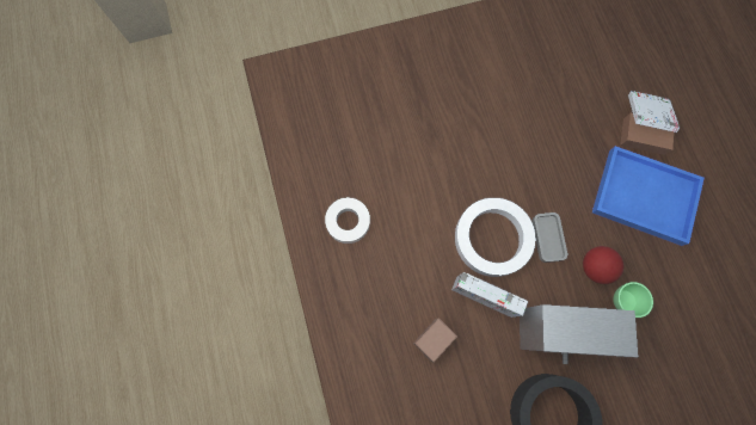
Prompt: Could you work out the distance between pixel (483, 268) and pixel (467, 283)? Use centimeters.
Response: 5

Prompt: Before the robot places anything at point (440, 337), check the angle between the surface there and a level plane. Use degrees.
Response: 0

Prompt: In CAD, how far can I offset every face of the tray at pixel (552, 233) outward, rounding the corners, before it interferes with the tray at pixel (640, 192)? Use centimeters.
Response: 5

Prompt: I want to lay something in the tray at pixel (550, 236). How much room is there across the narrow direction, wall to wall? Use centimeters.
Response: 3

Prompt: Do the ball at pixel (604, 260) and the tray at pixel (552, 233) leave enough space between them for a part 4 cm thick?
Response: No

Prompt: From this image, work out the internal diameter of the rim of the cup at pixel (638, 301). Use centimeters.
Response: 4

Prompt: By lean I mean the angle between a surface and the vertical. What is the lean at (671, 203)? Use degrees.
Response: 90

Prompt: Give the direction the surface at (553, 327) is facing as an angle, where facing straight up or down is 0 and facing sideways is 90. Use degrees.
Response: 0

